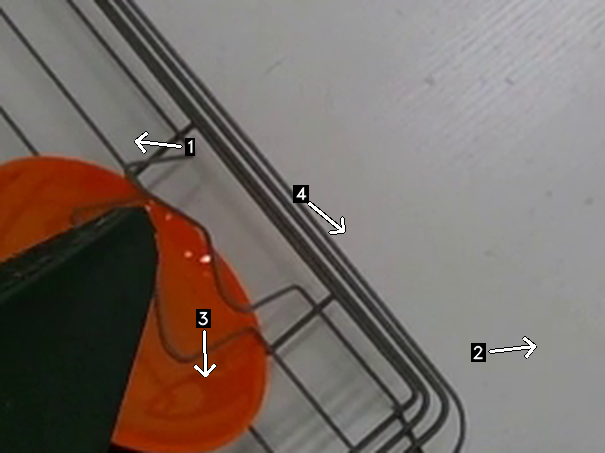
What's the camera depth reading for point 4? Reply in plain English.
Around 463 mm.
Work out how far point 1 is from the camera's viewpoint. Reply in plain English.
Estimated at 482 mm.
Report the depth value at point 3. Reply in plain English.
Around 397 mm.
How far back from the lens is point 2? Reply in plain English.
444 mm, roughly.
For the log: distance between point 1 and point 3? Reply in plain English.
About 144 mm apart.
